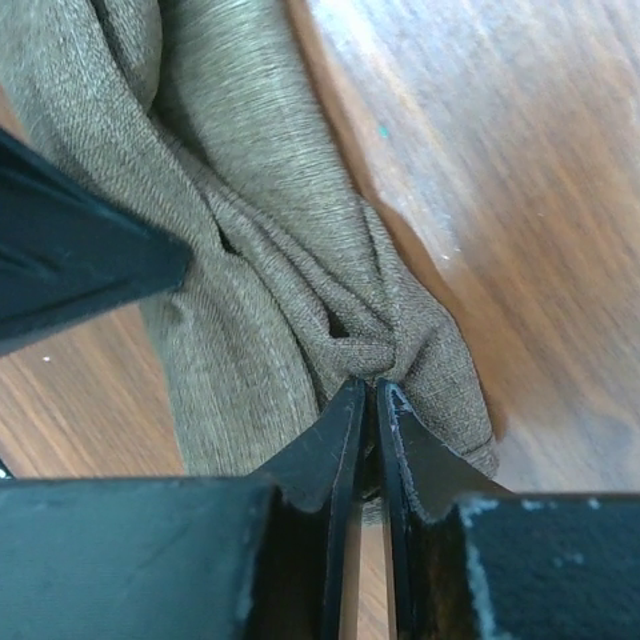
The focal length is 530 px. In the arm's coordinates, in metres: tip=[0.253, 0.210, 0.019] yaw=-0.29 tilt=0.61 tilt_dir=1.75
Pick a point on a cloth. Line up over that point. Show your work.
Cloth: pixel (176, 107)
Where the gripper would land: (371, 391)
Error right in the image ≈ -0.057 m
Error up in the image ≈ 0.077 m
Image right, in the arm's axes = (cos(yaw), sin(yaw)) = (cos(-0.29), sin(-0.29)) = (0.958, -0.286)
Image up, in the arm's axes = (-sin(yaw), cos(yaw)) = (0.286, 0.958)
Move = error right * image right + error up * image up = -0.057 * (0.958, -0.286) + 0.077 * (0.286, 0.958) = (-0.033, 0.090) m
Target = tip + move = (0.253, 0.210) + (-0.033, 0.090) = (0.220, 0.300) m
Distance to move = sqrt((-0.033)^2 + 0.090^2) = 0.096 m
Already lined up (within 0.02 m)? 0.096 >= 0.02, so no
